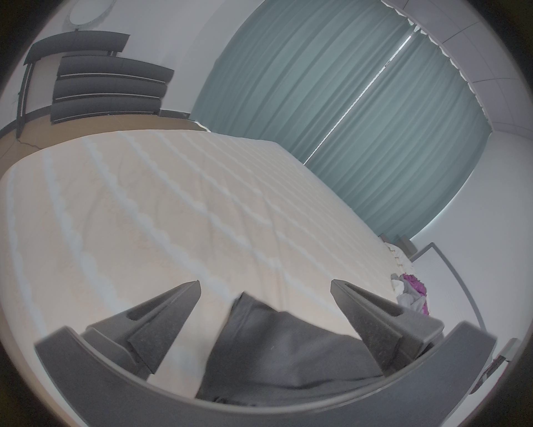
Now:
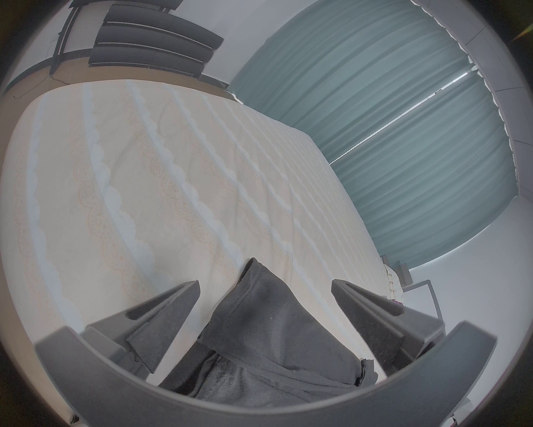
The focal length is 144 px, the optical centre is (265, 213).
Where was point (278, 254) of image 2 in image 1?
[266, 273]
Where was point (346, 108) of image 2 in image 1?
[305, 107]
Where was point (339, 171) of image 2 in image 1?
[315, 168]
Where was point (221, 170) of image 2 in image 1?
[188, 205]
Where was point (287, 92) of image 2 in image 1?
[246, 107]
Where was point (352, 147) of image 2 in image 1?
[321, 142]
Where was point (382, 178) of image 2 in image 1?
[357, 162]
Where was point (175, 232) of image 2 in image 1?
[154, 282]
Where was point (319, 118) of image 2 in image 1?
[282, 123]
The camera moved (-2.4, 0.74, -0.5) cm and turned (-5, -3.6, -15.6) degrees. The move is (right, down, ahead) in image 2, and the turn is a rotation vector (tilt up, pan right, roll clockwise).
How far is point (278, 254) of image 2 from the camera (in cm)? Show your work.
In image 1: (266, 273)
Lens distortion: small
With the camera's turn undone = (266, 273) rotated by (5, 3.6, 15.6) degrees = (261, 258)
Disparity in x = 261 - 278 = -17 px
Pixels from centre = 261 - 265 = -4 px
Depth = (focal length · move right - pixels from centre · move ahead) / disparity = (144 · (-2.4) - (-4) · (-0.5)) / (-17) = (-345.6 - 2) / (-17) = -347.6 / (-17) = 20.4 cm
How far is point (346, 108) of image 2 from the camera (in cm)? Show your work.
In image 1: (305, 107)
Lens distortion: too large to triangulate
Depth ≈ 108.6 cm
